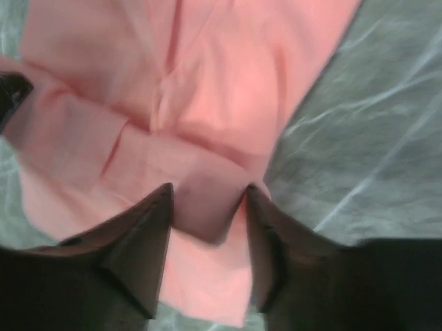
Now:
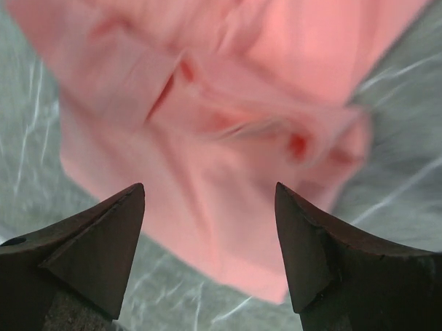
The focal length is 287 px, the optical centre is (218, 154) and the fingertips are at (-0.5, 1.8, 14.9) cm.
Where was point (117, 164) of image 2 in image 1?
[79, 214]
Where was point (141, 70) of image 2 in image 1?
[92, 132]
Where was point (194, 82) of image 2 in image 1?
[138, 142]
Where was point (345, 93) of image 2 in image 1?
[270, 144]
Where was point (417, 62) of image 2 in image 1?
[327, 110]
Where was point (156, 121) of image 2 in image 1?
[109, 178]
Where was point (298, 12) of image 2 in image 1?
[223, 76]
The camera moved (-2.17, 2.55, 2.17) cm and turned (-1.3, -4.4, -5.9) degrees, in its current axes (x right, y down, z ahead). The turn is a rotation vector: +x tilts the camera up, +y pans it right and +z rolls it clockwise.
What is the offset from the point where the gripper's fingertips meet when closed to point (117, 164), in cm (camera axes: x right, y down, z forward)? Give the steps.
Match in image 1: (79, 214)
Lens distortion: small
Without the rotation = (79, 214) rotated by (1.3, 4.4, 5.9) degrees = (101, 192)
Disparity in y = 192 - 164 = 28 px
Pixels from centre = 192 - 154 = 38 px
Depth = (focal length * move down - pixels from centre * move ahead) / disparity = (287 * 2.55 - 38 * 2.17) / 28 = (731.85 - 82.46) / 28 = 649.39 / 28 = 23.2 cm
Right of the camera = (x - centre x) * depth / focal length = (117 - 218) * 23.2 / 287 = -8.2 cm
Down from the camera = (y - centre y) * depth / focal length = (164 - 154) * 23.2 / 287 = 0.8 cm
From the fingertips = (right, down, depth) - fingertips = (-8.2, 0.8, 23.2) - (-0.5, 1.8, 14.9) = (-7.7, -1.0, 8.3) cm
Would the fingertips close on that exact spot? no
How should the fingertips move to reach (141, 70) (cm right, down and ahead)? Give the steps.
Match in image 1: (92, 132)
Lens distortion: small
Without the rotation = (92, 132) rotated by (1.3, 4.4, 5.9) degrees = (120, 115)
Disparity in y = 115 - 70 = 45 px
Pixels from centre = 115 - 154 = -39 px
Depth = (focal length * move down - pixels from centre * move ahead) / disparity = (287 * 2.55 - (-39) * 2.17) / 45 = (731.85 - (-84.63)) / 45 = 816.48 / 45 = 18.1 cm
Right of the camera = (x - centre x) * depth / focal length = (141 - 218) * 18.1 / 287 = -4.9 cm
Down from the camera = (y - centre y) * depth / focal length = (70 - 154) * 18.1 / 287 = -5.3 cm
From the fingertips = (right, down, depth) - fingertips = (-4.9, -5.3, 18.1) - (-0.5, 1.8, 14.9) = (-4.4, -7.1, 3.2) cm
Would the fingertips close on that exact spot? no
